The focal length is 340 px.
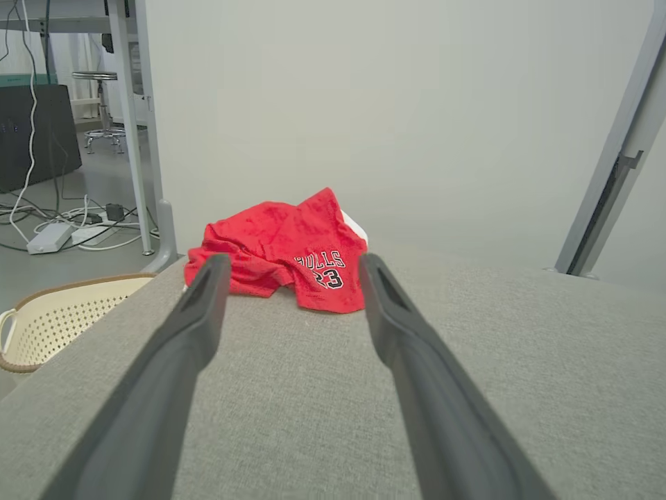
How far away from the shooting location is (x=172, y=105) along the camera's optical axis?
834 mm

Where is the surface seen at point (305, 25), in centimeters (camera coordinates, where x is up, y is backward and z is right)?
(46.7, -69.5, -5.6)

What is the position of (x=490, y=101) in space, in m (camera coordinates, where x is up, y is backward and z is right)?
(0.289, -0.671, 0.305)

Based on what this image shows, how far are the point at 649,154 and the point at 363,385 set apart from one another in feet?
2.470

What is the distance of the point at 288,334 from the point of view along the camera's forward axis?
0.290 meters

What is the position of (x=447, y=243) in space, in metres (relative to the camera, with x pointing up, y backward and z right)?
(0.015, -0.796, 0.266)

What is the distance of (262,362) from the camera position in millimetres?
257

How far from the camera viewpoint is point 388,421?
0.224 metres

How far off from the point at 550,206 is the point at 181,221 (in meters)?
0.939

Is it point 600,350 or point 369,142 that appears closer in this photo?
point 600,350

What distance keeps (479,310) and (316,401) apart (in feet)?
0.679

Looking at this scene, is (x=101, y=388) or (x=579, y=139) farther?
(x=579, y=139)

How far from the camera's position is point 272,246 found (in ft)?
1.381

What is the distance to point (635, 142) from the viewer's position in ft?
2.134

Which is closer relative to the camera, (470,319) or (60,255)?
(470,319)

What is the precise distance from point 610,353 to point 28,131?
2260 millimetres

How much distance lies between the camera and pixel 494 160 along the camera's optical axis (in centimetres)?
70.7

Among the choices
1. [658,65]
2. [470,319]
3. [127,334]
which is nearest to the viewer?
[127,334]

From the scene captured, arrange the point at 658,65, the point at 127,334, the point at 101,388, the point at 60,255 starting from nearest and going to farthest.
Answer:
the point at 101,388 → the point at 127,334 → the point at 658,65 → the point at 60,255

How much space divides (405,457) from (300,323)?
14.0cm

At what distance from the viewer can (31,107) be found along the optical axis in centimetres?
150.2

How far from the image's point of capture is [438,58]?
2.180ft

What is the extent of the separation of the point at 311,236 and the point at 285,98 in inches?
18.66
